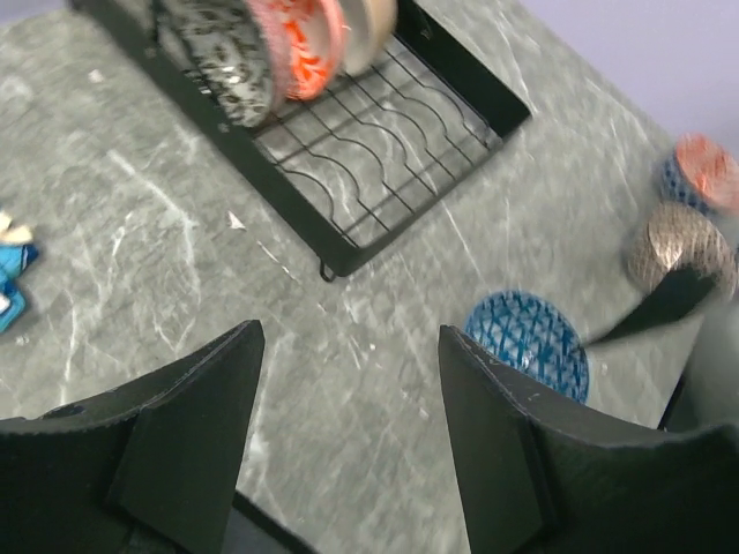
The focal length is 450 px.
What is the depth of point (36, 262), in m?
0.335
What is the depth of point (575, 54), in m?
0.684
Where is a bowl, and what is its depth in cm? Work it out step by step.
Location: (522, 329)
Edge pixels: (477, 306), (588, 366)
Size in pixels = sqrt((588 - 477)^2 + (366 - 306)^2) = 126 px
Actual size ≈ 10.6 cm
Distance = focal length * actual size / size in pixels = 450 * 10.6 / 126 = 37.9 cm
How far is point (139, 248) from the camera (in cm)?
36.3
